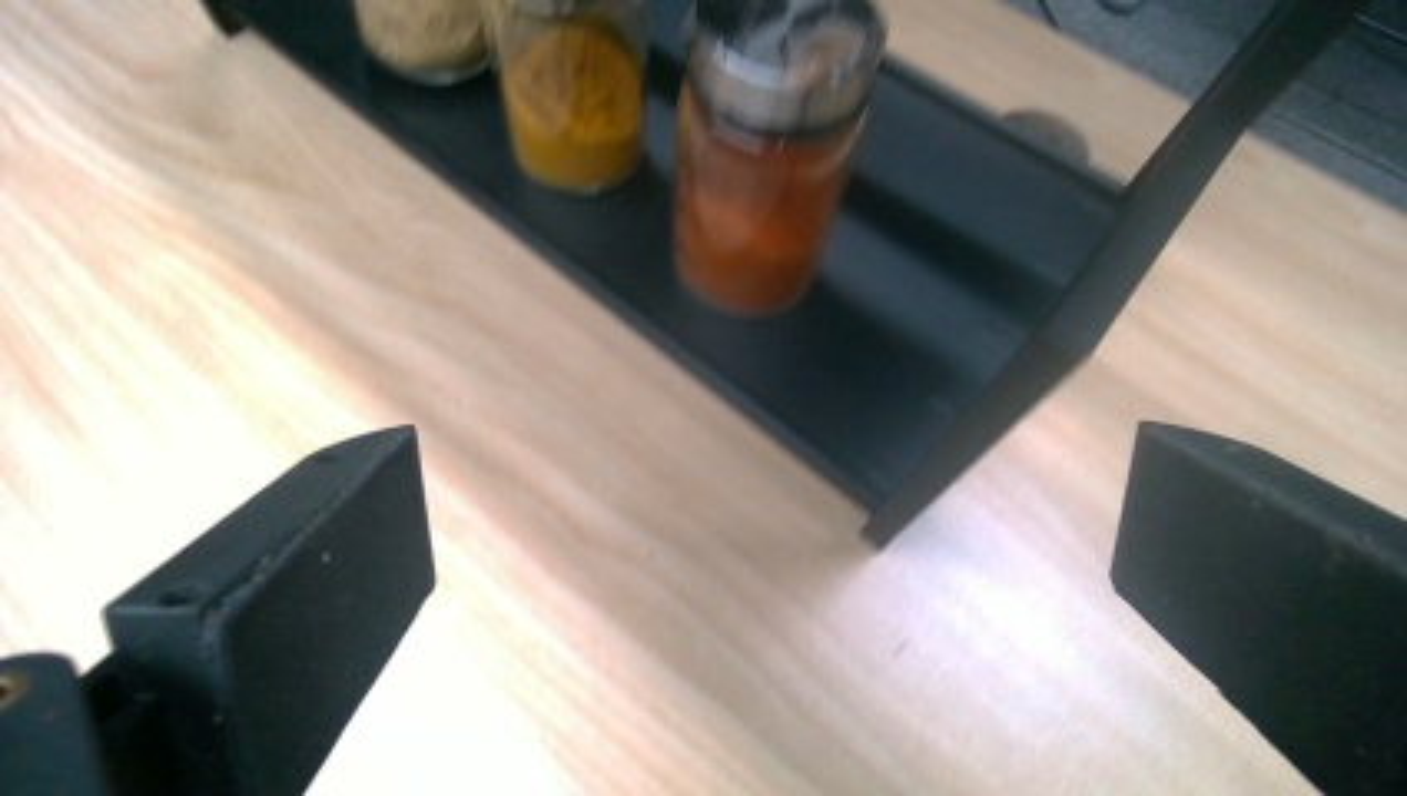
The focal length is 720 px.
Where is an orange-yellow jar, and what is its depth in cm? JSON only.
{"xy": [572, 91], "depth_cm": 28.2}
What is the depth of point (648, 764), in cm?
21.2
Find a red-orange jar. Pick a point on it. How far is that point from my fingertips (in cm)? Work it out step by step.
Where the fingertips would meet: at (759, 439), depth ≈ 11.2 cm
Red-orange jar: at (764, 164), depth ≈ 23.7 cm
Ahead = object depth - fingertip depth = 23.7 - 11.2 = 12.5 cm
Right of the fingertips ≈ 1.2 cm
Down from the fingertips ≈ -8.3 cm
Total distance = √(ahead² + right² + down²) = √(12.5² + 1.2² + (-8.3)²) = 15.1 cm
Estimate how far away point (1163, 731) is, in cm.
22.8
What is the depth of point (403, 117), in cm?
33.0
